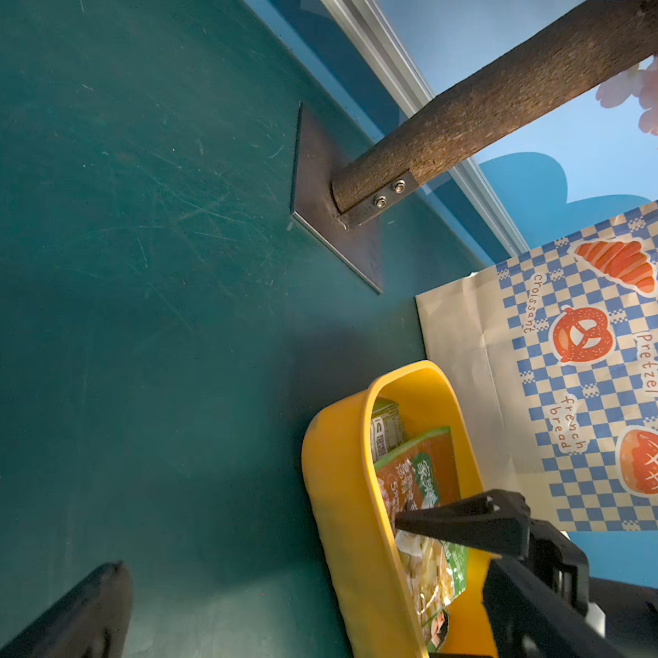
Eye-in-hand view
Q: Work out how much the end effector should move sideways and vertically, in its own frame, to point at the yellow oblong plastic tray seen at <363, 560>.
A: The in-plane displacement from the gripper axis to the yellow oblong plastic tray seen at <363, 560> amounts to 2.8 cm right and 9.6 cm down.
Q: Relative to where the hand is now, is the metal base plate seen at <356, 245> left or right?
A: It's right for the metal base plate seen at <356, 245>.
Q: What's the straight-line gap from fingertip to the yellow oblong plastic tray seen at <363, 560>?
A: The fingertips are 12.1 cm from the yellow oblong plastic tray seen at <363, 560>.
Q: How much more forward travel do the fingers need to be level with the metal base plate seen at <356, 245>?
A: Close to 30.8 cm.
